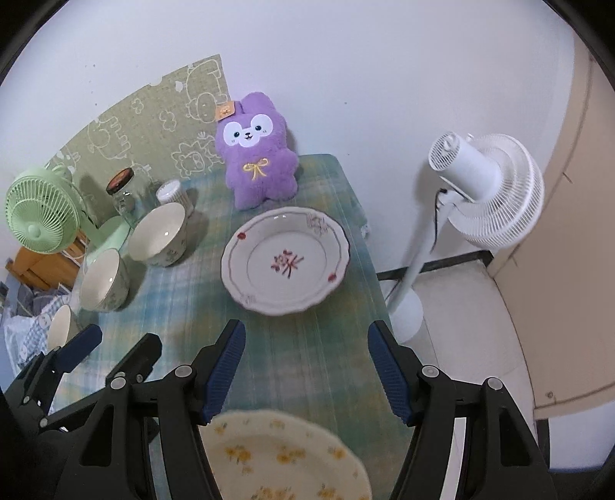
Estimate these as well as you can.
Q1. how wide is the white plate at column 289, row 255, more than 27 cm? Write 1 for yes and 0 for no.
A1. 0

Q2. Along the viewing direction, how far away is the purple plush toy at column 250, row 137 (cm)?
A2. 35.2 cm.

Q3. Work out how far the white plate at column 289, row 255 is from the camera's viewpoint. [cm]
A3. 33.8 cm.

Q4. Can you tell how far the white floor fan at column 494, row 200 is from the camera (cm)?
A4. 36.4 cm.

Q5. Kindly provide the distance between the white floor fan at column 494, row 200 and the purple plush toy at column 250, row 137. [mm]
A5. 491 mm.

